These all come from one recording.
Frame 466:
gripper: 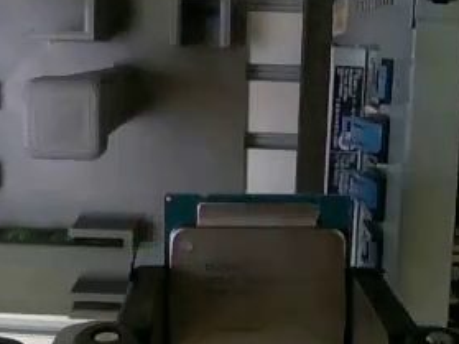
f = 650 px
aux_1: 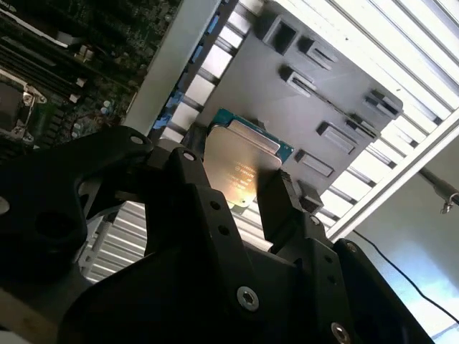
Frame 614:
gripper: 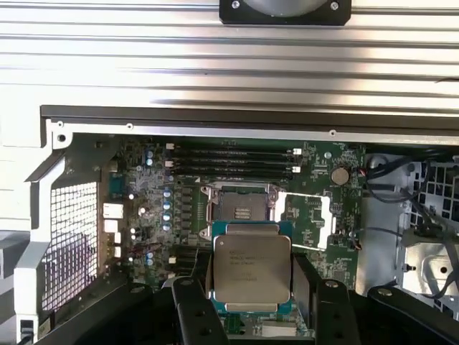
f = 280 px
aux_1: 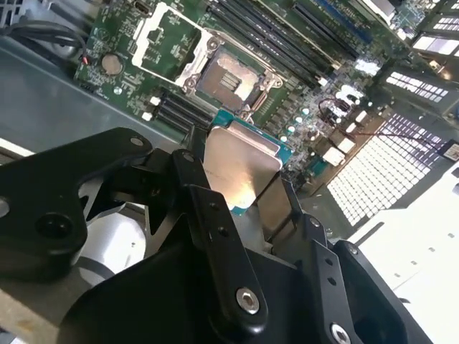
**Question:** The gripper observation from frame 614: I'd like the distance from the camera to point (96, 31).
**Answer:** 18.9 cm.

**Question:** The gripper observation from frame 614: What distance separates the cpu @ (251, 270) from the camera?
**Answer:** 15.6 cm.

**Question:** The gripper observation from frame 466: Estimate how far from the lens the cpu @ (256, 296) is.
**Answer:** 16.2 cm.

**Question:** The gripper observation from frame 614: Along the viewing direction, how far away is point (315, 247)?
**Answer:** 34.8 cm.

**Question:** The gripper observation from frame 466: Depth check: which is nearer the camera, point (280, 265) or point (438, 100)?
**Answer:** Point (280, 265).

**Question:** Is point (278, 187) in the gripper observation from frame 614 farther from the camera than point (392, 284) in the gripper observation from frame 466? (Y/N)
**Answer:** Y.

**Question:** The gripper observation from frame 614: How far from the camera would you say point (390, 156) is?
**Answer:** 35.2 cm.

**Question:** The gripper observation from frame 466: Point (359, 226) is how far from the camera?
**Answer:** 25.4 cm.

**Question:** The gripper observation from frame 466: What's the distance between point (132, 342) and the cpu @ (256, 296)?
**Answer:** 5.3 cm.

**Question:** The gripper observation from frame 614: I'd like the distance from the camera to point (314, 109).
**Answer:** 18.7 cm.

